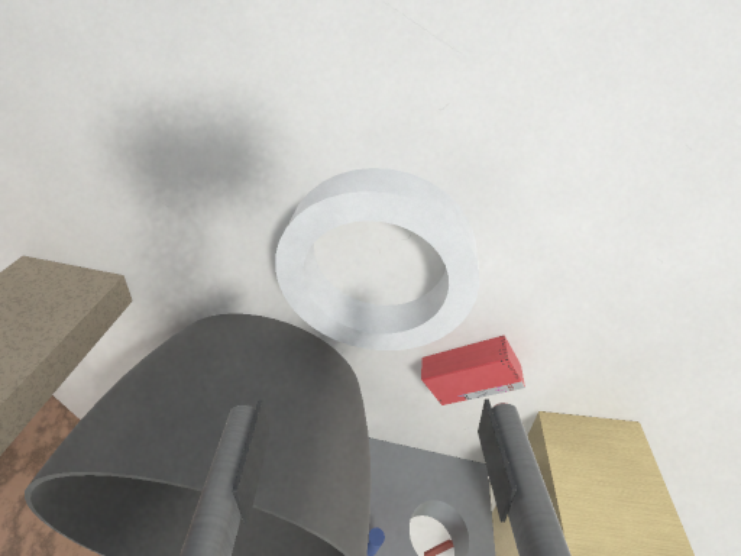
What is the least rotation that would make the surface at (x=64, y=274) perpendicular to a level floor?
0°.
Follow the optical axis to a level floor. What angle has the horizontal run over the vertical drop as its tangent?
40°.
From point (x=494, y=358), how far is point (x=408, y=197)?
123 mm.
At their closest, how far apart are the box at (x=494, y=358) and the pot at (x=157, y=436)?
45 mm.
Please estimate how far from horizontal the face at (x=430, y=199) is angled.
89°.
